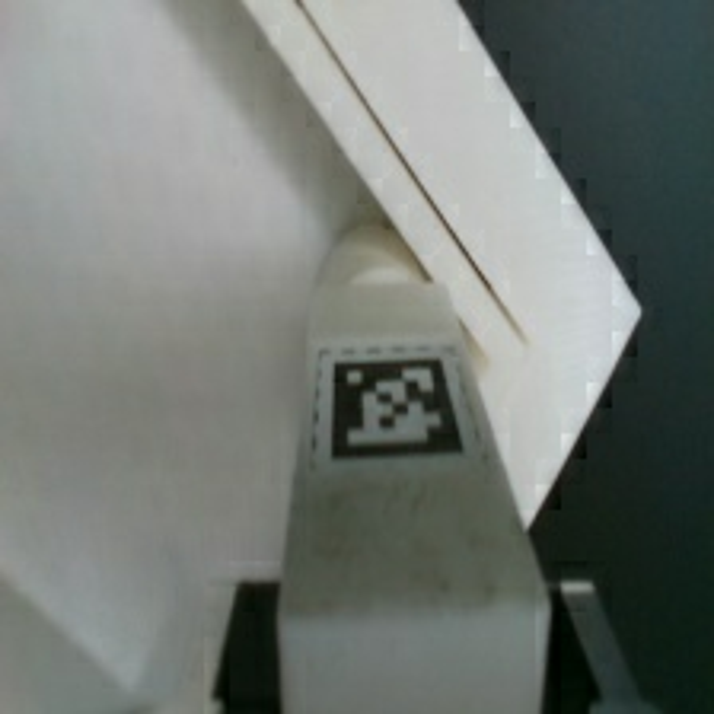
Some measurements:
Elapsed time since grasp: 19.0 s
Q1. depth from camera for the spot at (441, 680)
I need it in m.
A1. 0.061 m

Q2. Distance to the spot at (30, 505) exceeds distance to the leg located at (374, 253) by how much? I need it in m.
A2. 0.025 m

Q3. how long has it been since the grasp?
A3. It has been 19.0 s since the grasp.

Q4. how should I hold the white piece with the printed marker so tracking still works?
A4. Grip it by its sides and keep the printed marker uncovered.

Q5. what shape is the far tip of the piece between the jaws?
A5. The far tip is rounded.

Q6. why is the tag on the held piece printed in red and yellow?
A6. It isn't, the tag is printed in black and white.

